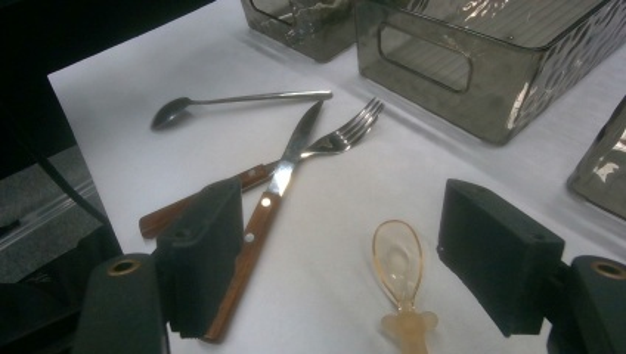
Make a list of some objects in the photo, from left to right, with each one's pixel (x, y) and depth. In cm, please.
- metal spoon: [172, 112], 30.7 cm
- transparent gray plastic bin: [319, 30], 30.7 cm
- beige plastic baby spoon: [397, 250], 19.4 cm
- transparent gray plastic bin: [489, 68], 19.4 cm
- transparent gray plastic bin: [600, 176], 17.7 cm

